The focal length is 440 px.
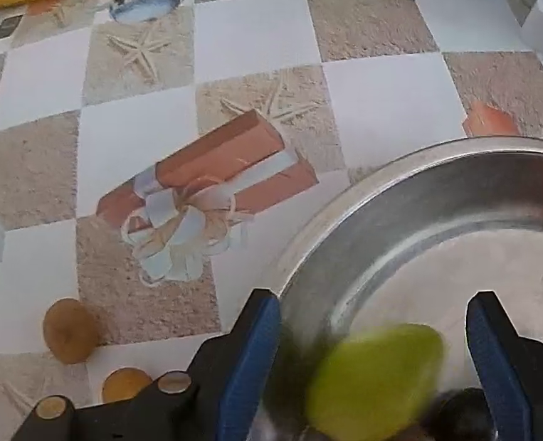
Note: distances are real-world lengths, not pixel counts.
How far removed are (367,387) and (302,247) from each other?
54 mm

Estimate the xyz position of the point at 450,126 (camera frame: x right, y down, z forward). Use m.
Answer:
(0.088, -0.047, 0.200)

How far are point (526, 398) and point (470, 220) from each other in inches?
4.79

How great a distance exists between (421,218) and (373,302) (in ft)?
0.13

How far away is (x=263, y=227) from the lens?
0.631 ft

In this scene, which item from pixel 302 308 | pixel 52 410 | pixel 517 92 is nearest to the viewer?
pixel 52 410

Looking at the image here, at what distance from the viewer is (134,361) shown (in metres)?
0.18

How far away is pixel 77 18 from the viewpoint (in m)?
0.25

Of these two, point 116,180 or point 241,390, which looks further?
point 116,180

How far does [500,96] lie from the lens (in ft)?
0.67

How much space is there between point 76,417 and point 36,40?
25.5 centimetres

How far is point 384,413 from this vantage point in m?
0.14

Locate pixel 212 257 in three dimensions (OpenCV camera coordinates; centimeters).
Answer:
(-2.6, 1.6, 19.0)

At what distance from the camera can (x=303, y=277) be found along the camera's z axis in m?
0.15

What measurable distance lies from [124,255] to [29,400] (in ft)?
0.29

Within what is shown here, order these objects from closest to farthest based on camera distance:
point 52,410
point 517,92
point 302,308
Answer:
point 52,410 → point 302,308 → point 517,92

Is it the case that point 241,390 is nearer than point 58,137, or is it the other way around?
point 241,390

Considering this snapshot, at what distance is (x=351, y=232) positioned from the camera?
0.525 feet

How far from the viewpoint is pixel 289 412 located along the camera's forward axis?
15.5cm

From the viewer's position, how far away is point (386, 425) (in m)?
0.14

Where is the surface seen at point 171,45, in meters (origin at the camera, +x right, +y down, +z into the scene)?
(-0.060, -0.096, 0.230)

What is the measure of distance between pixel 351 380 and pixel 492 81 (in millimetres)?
174

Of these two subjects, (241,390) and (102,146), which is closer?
(241,390)
